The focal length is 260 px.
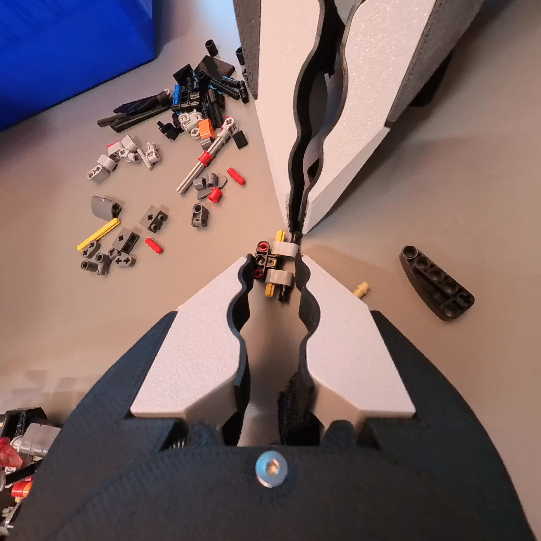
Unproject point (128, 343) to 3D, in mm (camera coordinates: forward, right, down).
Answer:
(173, -94, 49)

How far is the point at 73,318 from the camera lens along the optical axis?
0.632ft

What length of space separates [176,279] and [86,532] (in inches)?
5.68

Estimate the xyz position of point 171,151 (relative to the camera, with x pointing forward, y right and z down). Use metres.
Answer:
(0.209, -0.075, -0.090)

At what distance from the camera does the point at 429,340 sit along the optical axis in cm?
12.4

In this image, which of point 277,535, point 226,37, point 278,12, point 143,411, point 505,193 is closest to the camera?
point 277,535

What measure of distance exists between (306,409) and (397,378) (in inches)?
1.05

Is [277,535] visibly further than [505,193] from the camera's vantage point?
No

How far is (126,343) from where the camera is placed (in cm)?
17.3

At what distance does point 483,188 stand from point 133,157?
0.231 m

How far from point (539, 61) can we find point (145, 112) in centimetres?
25.6

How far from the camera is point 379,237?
14.5cm

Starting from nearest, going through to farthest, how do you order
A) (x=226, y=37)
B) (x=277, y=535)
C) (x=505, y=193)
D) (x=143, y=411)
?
(x=277, y=535)
(x=143, y=411)
(x=505, y=193)
(x=226, y=37)

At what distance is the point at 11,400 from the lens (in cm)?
18.9

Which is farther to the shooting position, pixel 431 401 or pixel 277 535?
pixel 431 401

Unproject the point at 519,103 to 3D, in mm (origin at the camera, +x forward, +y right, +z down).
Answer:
(142, 131, -87)

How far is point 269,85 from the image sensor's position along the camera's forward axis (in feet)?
0.392

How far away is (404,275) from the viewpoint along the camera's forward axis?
0.135 metres

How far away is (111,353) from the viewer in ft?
0.573

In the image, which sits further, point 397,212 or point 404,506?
point 397,212

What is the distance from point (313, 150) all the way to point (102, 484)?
18.2 cm

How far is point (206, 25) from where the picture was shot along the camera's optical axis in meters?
0.236

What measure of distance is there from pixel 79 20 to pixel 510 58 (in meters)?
0.287
